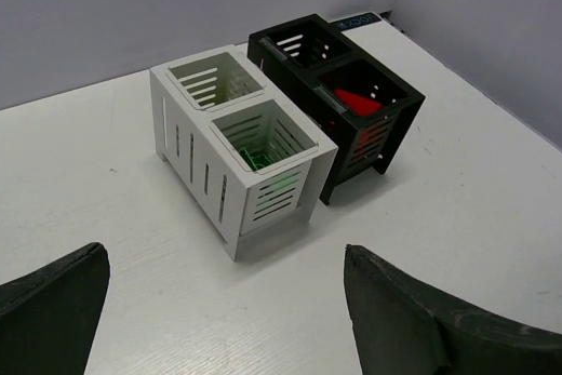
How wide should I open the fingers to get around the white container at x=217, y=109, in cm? I'd say 15.2 cm.
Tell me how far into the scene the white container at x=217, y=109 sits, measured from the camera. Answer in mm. About 420 mm from the camera.
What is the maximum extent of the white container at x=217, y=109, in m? About 0.215 m.
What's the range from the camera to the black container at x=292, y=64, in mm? 478 mm from the camera.
